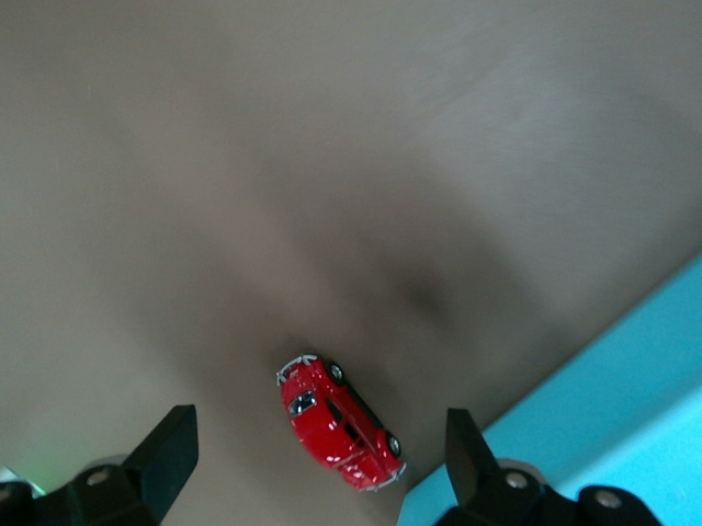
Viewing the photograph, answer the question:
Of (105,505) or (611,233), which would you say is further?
(611,233)

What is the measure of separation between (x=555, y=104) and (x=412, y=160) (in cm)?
8.8

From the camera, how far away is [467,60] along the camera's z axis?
250 mm

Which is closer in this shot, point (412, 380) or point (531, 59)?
point (531, 59)

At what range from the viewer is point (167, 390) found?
35.7 cm

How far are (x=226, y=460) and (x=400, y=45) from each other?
348 millimetres

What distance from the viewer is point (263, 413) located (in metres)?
0.342

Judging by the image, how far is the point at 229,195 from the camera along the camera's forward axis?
0.303 m

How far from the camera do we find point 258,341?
32.7 centimetres

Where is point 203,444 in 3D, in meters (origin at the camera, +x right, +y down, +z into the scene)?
(-0.129, 0.155, 0.362)

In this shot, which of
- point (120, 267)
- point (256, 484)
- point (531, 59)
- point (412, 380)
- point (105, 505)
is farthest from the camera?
point (256, 484)

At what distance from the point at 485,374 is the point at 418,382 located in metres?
0.047

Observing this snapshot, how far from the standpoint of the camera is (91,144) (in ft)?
1.040

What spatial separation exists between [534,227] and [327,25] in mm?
180

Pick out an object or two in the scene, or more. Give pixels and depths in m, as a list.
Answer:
- blue box [636,372]: 0.211 m
- toy [338,423]: 0.289 m

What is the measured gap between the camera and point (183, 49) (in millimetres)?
285

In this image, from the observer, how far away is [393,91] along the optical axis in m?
0.263

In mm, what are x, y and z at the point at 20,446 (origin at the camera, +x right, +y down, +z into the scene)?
(-326, 178, 411)
